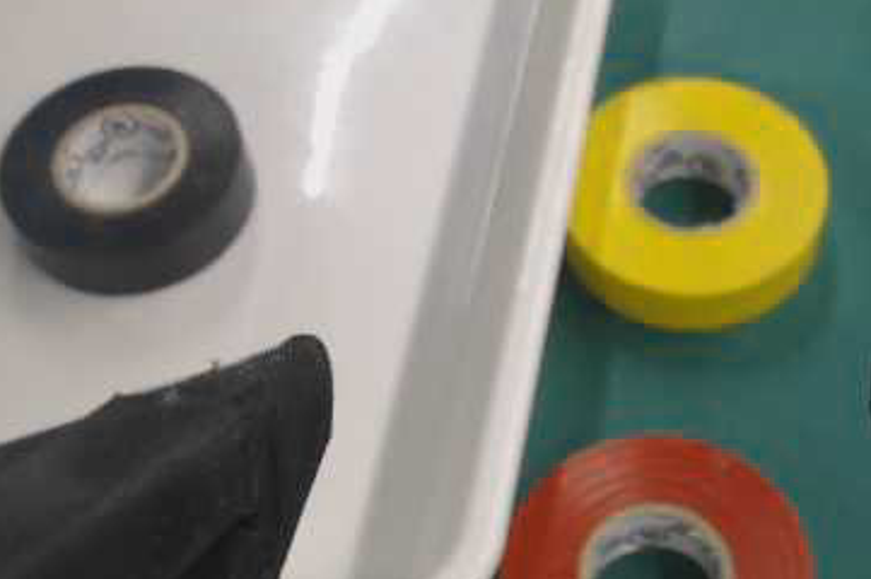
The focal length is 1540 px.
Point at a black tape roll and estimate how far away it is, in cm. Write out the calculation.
Position in the image: (126, 172)
Opposite edges: (12, 218), (241, 142)
Apparent size = sqrt((241 - 12)**2 + (218 - 142)**2) = 241 px
Real size ~ 6.4 cm
Distance from the camera = focal length * real size / apparent size = 1540 * 6.4 / 241 = 40.9 cm
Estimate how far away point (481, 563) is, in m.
0.335
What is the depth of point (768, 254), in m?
0.408
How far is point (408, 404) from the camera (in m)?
0.405
